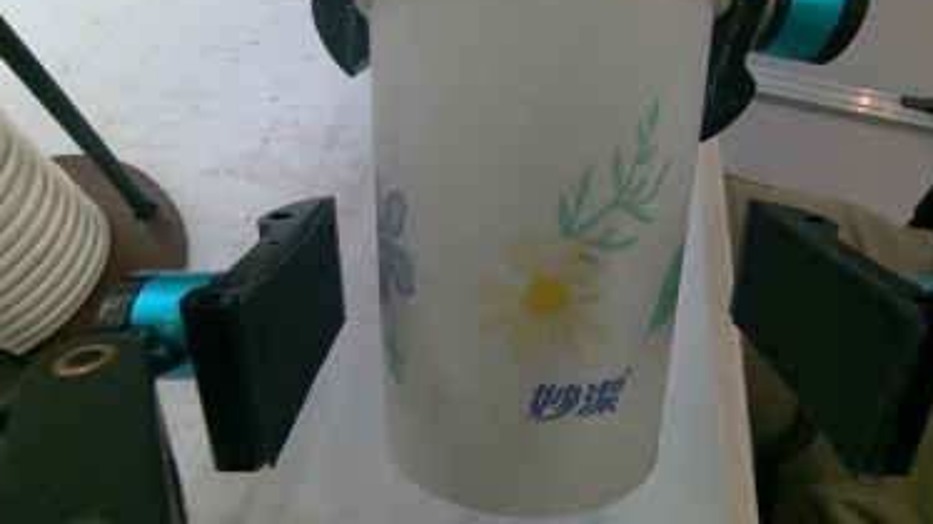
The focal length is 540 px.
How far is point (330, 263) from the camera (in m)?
0.094
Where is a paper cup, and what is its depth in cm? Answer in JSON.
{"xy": [542, 28], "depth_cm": 5.9}
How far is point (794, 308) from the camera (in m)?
0.082
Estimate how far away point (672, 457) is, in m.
0.172
